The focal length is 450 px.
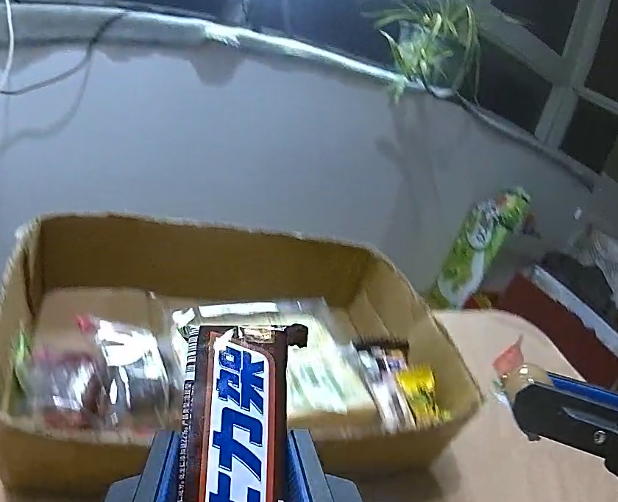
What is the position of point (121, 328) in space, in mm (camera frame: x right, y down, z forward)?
(-87, 35, 195)

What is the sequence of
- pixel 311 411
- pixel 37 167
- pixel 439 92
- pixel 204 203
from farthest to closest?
pixel 439 92
pixel 204 203
pixel 37 167
pixel 311 411

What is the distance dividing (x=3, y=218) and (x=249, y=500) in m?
0.673

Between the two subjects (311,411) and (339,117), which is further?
(339,117)

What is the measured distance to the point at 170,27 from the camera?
55.1 centimetres

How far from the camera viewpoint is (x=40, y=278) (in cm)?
25.8

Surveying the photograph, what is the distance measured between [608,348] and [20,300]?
0.926m

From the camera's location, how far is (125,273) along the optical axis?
0.960ft

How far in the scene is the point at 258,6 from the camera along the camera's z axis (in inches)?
26.04

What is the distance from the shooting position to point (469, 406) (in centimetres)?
24.3

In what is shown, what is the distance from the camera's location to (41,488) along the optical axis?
0.155m

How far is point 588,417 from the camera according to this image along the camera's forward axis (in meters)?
0.130

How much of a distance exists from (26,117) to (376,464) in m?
0.610

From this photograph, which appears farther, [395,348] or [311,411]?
[395,348]

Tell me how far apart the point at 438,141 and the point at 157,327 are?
2.338 ft

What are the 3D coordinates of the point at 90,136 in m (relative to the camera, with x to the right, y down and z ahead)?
(-0.304, -0.176, 0.585)

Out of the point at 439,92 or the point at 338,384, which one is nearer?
the point at 338,384

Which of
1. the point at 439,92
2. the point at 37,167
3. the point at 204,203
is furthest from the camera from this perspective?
the point at 439,92

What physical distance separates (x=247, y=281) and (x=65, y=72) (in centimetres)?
43.7

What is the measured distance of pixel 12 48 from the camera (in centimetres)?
46.5

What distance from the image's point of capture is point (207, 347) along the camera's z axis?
0.115m

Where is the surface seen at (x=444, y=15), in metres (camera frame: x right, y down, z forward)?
(0.247, -0.415, 0.692)

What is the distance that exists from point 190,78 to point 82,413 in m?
0.552
